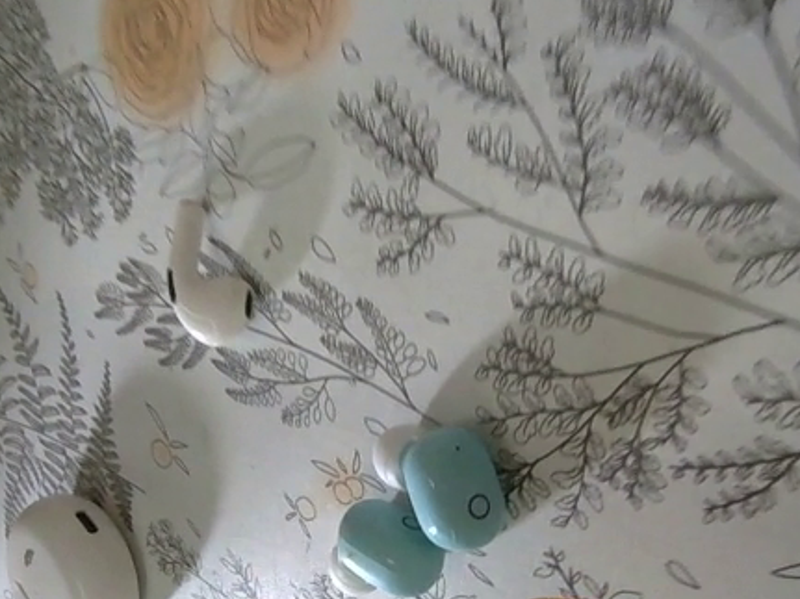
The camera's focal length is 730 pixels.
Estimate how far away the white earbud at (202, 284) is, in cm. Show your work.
True span ≈ 2.6 cm
Edge pixels: (173, 235), (234, 336)
Span in the image = √((234 - 173)² + (336 - 235)²) = 118 px
Distance = focal length × true span / span in the image = 730 × 2.6 / 118 = 16.1 cm
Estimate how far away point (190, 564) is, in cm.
19.4
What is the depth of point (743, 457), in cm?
10.4
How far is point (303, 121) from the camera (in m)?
0.142
